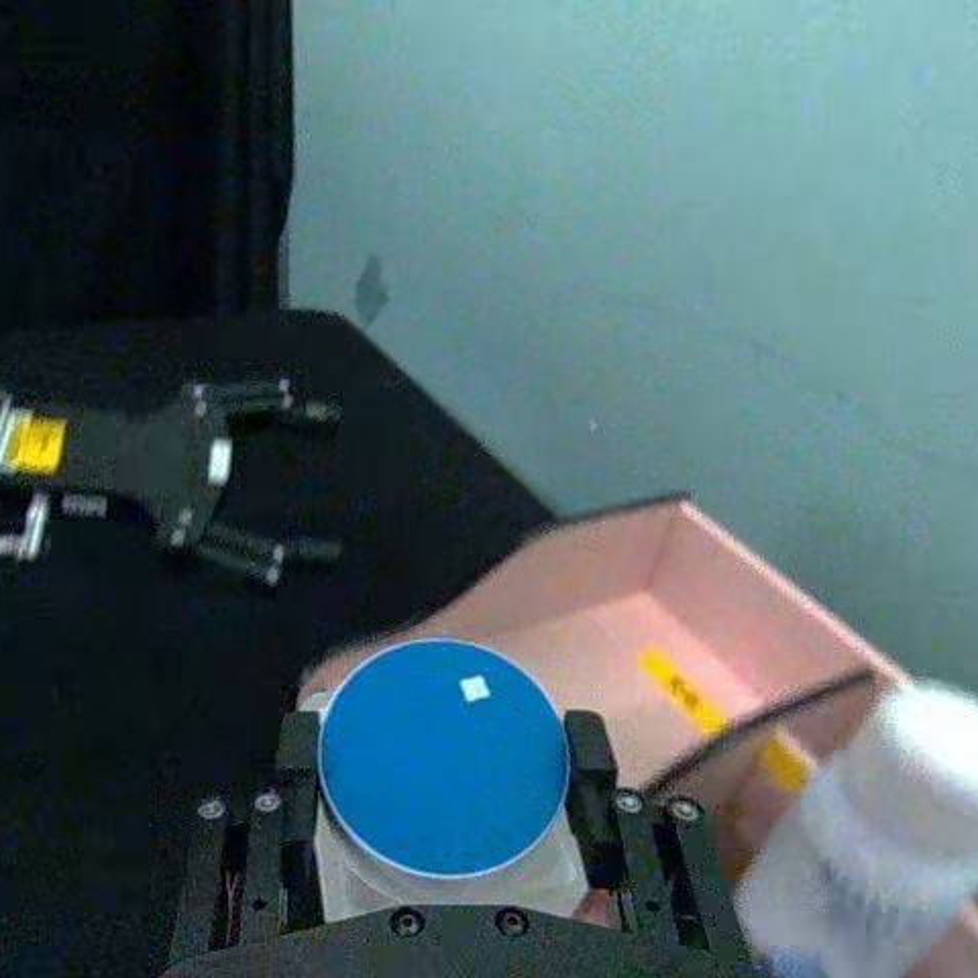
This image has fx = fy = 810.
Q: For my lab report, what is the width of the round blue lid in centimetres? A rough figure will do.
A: 5
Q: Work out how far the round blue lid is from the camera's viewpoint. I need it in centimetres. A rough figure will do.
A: 15
